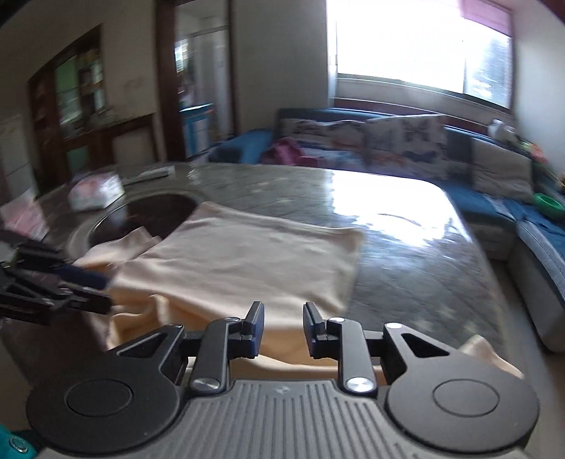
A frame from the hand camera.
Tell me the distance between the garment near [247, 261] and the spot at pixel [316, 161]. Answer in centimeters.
132 centimeters
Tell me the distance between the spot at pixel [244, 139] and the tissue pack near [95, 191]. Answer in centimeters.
124 centimeters
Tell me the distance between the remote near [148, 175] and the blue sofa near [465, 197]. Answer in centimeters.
167 centimeters
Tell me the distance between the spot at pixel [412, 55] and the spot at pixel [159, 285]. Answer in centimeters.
294 centimeters
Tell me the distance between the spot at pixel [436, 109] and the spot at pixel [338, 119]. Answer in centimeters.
124 centimeters
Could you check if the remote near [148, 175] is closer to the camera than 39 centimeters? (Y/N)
N
